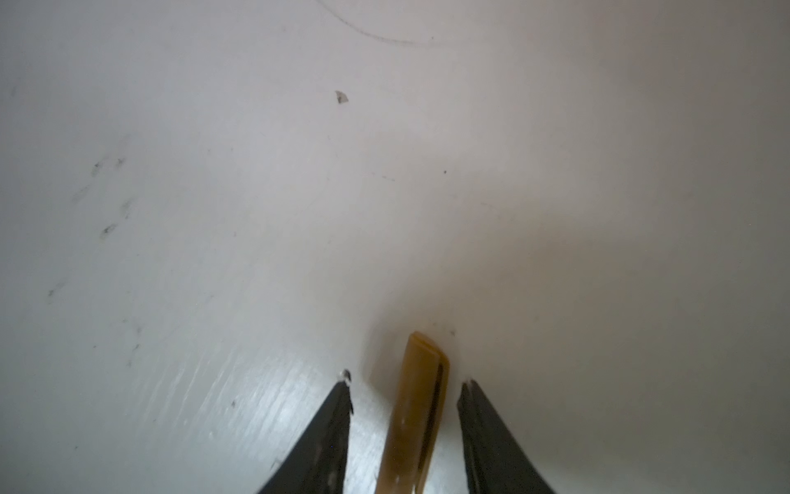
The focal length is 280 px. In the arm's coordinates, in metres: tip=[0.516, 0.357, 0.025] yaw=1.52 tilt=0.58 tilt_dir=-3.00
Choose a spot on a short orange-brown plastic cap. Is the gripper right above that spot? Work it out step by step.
Short orange-brown plastic cap: at (416, 406)
Where the gripper would land: (403, 392)
Error right in the picture: about 0.004 m
Error up in the picture: about -0.004 m
Picture right, in the arm's axes = (cos(yaw), sin(yaw)) = (cos(1.52), sin(1.52)) = (0.051, 0.999)
Picture up, in the arm's axes = (-sin(yaw), cos(yaw)) = (-0.999, 0.051)
Move = error right * picture right + error up * picture up = 0.004 * (0.051, 0.999) + (-0.004) * (-0.999, 0.051) = (0.004, 0.004) m
Target = tip + move = (0.516, 0.357) + (0.004, 0.004) = (0.520, 0.361) m
Length of the move = sqrt(0.004^2 + 0.004^2) = 0.006 m
Lined up (within 0.02 m)? 0.006 < 0.02, so yes
